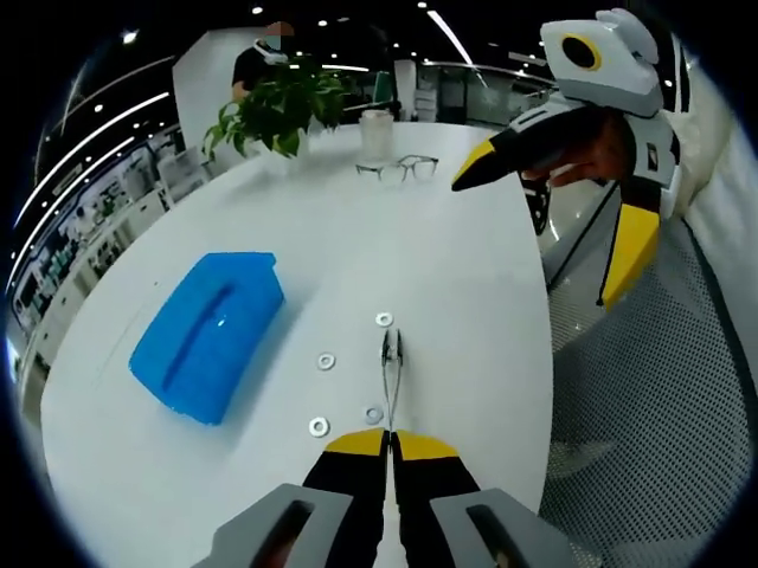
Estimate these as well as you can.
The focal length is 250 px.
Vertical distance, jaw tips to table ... 5.2 centimetres
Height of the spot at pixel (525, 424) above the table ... 0.0 centimetres
